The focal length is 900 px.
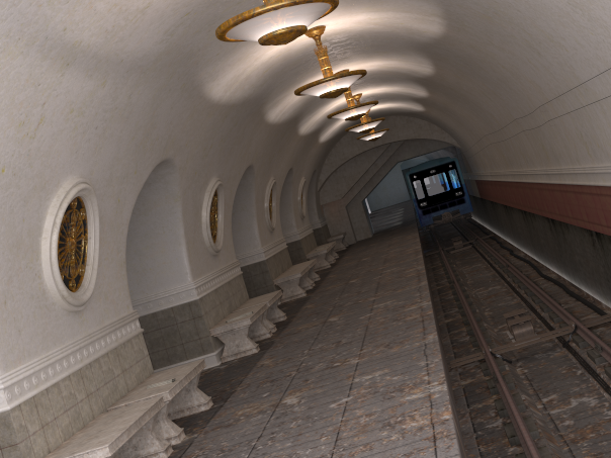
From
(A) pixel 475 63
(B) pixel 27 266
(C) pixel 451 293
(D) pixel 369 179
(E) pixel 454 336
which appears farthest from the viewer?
(D) pixel 369 179

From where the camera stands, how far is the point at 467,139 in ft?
85.3

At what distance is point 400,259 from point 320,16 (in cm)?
1385

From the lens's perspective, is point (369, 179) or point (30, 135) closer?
point (30, 135)

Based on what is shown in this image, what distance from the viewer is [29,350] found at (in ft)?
24.7

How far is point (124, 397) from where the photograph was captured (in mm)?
9040

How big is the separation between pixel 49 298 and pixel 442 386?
3.48 m

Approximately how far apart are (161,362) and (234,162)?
4034 mm

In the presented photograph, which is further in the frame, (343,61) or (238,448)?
(343,61)

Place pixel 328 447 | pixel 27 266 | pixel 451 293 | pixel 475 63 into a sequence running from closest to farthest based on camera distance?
pixel 328 447 → pixel 27 266 → pixel 475 63 → pixel 451 293

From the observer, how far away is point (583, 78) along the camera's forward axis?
29.8 feet

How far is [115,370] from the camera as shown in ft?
30.1

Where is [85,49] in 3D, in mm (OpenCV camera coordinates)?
(-1750, -1440, 7252)

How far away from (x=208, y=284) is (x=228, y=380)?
2.64 m

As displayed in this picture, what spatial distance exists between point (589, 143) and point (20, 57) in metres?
6.84

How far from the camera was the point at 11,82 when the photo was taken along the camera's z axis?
649cm

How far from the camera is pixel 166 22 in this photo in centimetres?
825

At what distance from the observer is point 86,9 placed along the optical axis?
672 cm

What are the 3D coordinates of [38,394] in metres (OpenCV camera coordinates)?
(-2.12, 1.32, 7.47)

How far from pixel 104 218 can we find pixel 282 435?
10.5ft

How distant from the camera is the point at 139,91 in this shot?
908 centimetres

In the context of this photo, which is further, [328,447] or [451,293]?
[451,293]

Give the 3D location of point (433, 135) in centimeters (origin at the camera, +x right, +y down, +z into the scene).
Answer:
(442, -322, 3069)
